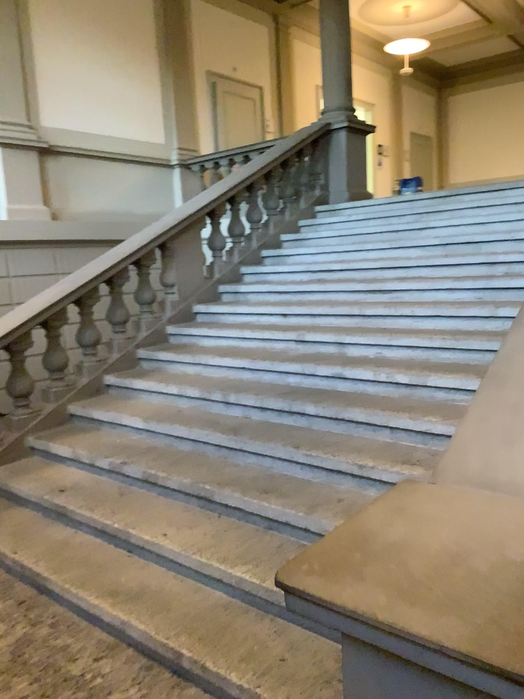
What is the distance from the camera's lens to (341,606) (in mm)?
1025

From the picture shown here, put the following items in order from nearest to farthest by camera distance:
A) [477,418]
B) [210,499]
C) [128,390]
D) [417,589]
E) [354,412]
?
[417,589] < [477,418] < [210,499] < [354,412] < [128,390]

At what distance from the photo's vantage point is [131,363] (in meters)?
4.70

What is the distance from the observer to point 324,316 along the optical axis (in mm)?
4332

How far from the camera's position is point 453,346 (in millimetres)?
3377

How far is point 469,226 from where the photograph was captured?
15.4 ft

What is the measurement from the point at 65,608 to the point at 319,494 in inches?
50.5

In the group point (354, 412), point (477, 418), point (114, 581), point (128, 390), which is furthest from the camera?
point (128, 390)

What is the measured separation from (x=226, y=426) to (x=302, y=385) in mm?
528

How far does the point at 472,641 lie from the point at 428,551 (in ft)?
0.85

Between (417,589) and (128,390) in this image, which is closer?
(417,589)

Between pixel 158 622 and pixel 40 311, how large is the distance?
2535mm

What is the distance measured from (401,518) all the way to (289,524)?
1.38 metres

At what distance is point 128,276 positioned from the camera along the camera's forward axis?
4770 mm

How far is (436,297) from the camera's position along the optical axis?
159 inches

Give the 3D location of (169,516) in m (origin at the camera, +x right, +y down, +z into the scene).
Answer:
(-0.46, 0.88, 2.94)

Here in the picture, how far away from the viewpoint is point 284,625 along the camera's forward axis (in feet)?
7.40

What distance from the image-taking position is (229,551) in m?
2.57

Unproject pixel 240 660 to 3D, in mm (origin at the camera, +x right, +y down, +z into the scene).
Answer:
(-74, 1139, 2082)

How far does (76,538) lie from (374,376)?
186 cm

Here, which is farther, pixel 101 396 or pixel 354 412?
pixel 101 396

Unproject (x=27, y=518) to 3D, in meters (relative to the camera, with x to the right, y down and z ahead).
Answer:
(-1.33, 1.01, 3.33)

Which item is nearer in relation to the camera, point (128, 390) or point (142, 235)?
point (128, 390)
